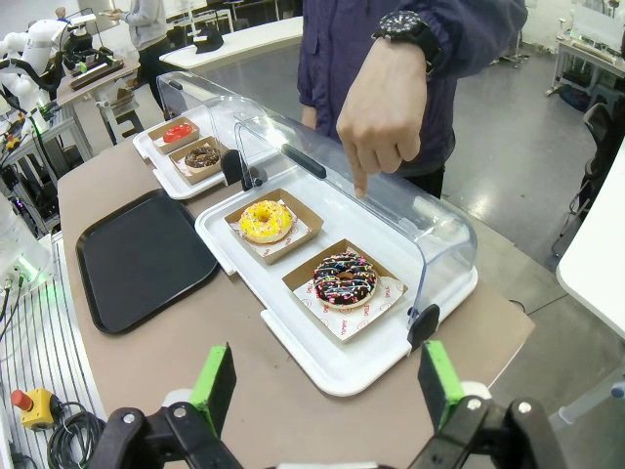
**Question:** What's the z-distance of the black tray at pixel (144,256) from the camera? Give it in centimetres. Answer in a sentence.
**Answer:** The black tray at pixel (144,256) is at a depth of 64.3 cm.

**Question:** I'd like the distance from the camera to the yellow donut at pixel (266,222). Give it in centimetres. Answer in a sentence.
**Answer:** In camera coordinates, the yellow donut at pixel (266,222) has a depth of 61.5 cm.

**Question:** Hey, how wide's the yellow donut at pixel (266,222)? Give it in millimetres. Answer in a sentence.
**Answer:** A grasp on the yellow donut at pixel (266,222) requires a jaw opening of about 89 mm.

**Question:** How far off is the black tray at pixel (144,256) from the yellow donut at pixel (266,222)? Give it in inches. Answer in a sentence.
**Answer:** The yellow donut at pixel (266,222) and the black tray at pixel (144,256) are 10.3 in apart.

